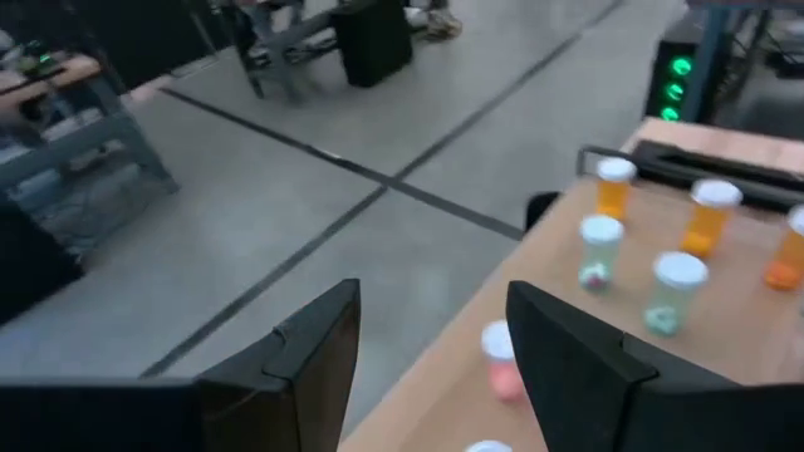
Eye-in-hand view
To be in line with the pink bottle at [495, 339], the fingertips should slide 44 millimetres right.
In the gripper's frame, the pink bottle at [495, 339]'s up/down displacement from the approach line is 89 millimetres down.
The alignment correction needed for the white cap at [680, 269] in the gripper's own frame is 162 millimetres right and 55 millimetres down.
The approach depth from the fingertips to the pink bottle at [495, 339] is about 108 millimetres.
